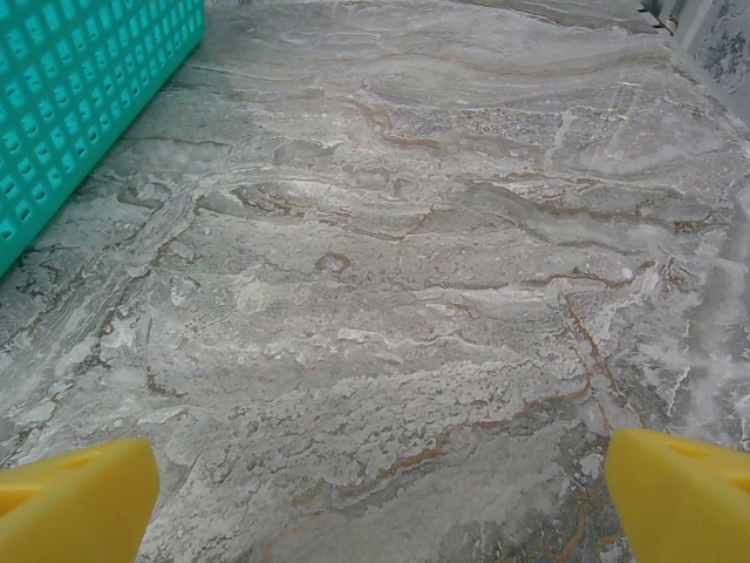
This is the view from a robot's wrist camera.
Depth-wise, along the approach, the teal basket at (x=84, y=63) lies in front of the fingers by 15.2 cm.
The TCP must translate sideways to align with the teal basket at (x=84, y=63), by 12.9 cm left.
The gripper's vertical error to the teal basket at (x=84, y=63), expressed in its own frame, is 7.4 cm up.
